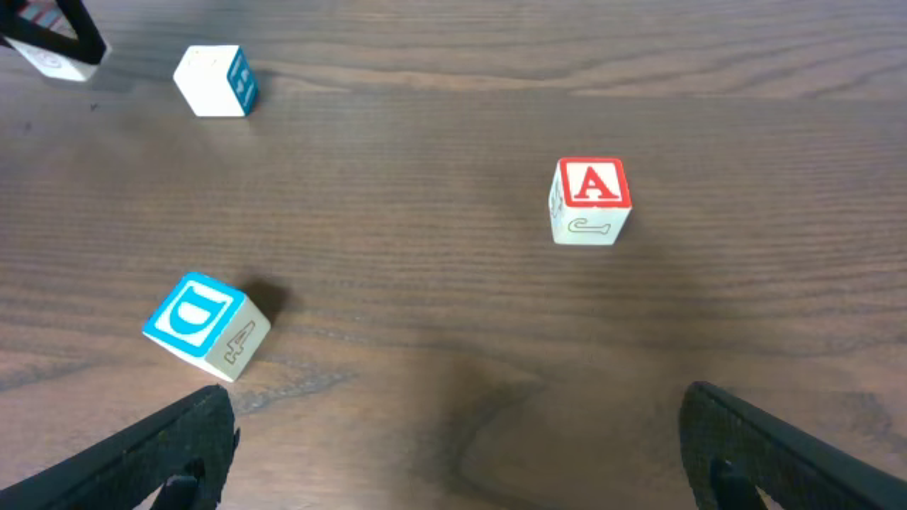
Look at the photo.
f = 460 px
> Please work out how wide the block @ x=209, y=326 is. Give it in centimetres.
3.9 centimetres
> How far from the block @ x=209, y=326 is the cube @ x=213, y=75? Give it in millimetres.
154 millimetres
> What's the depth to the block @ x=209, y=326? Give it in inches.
6.8 inches
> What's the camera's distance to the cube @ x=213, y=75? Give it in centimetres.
25.2 centimetres
